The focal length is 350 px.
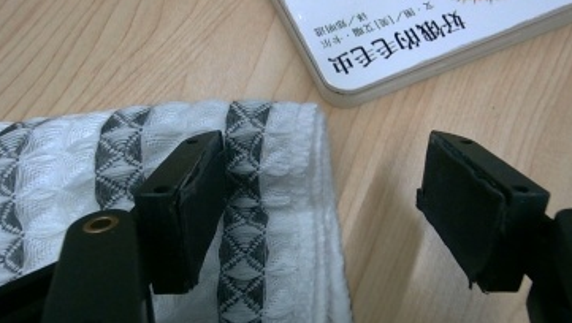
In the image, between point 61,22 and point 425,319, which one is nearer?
point 425,319

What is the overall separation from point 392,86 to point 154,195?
0.089m

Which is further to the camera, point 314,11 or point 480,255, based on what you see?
point 314,11

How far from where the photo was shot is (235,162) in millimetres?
102

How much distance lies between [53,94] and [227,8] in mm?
70

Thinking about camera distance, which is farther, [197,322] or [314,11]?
[314,11]

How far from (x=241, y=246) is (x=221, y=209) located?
0.015m

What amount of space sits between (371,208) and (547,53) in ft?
0.323

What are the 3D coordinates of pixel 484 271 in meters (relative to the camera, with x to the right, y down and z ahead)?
(0.042, 0.023, 0.071)

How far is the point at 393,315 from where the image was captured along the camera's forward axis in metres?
0.098

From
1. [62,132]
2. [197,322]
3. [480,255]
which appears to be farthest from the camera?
[62,132]

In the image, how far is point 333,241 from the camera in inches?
4.14

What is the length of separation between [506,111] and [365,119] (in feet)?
0.173

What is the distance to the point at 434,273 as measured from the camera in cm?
10.2

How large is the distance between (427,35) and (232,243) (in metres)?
0.095

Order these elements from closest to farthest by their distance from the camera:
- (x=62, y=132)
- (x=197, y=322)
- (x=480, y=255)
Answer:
1. (x=480, y=255)
2. (x=197, y=322)
3. (x=62, y=132)

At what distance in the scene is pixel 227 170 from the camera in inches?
3.96

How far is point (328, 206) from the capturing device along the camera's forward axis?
109mm

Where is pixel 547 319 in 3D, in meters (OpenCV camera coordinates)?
(0.048, 0.029, 0.060)

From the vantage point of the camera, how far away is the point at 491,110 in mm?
122

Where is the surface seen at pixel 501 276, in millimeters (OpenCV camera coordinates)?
(45, 24, 69)

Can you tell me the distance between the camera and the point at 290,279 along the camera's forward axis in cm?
10.1

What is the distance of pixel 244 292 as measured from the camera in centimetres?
10.0
